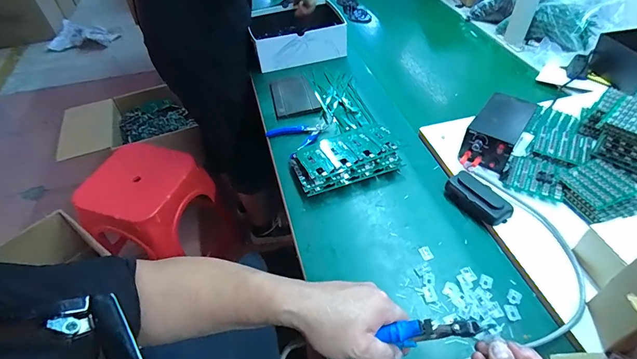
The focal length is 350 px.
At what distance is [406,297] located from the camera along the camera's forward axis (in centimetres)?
49.3

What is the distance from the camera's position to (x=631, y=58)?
80.4 cm

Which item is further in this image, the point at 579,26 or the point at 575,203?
the point at 579,26

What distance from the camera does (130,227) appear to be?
0.954 meters

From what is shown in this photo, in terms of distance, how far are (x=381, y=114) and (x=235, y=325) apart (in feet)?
1.788

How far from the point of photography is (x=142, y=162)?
1.074 metres

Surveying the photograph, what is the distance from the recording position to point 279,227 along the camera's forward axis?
4.528 feet

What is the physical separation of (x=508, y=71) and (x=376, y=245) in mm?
734

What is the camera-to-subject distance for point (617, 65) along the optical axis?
0.822 m

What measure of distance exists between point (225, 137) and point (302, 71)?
0.468 meters

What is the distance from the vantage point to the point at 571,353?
42.6 centimetres

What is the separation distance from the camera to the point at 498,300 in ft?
1.570

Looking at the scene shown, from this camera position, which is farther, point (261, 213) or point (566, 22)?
point (261, 213)

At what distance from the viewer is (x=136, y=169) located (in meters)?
1.062

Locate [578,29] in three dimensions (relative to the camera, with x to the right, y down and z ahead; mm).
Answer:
(639, -369, 864)

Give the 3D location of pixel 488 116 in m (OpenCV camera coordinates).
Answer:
(0.308, -0.114, 0.636)

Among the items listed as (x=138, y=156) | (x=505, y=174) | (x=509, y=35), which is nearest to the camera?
(x=505, y=174)

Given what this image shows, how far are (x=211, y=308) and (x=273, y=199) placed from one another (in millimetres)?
1017

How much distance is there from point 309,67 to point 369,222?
0.506 m

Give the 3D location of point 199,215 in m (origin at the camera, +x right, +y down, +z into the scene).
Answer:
(-0.472, 0.141, 1.392)

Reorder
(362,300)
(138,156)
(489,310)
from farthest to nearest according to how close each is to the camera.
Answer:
1. (138,156)
2. (489,310)
3. (362,300)

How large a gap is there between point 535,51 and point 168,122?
1304 millimetres

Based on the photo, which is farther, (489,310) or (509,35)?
(509,35)
